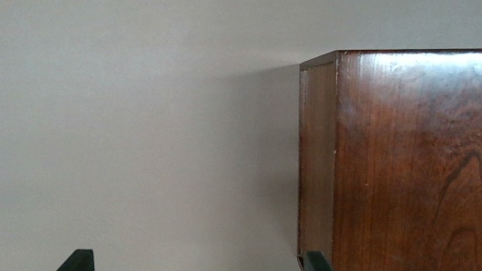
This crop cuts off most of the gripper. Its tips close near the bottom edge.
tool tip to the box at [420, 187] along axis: 24.0 centimeters
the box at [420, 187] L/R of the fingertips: right
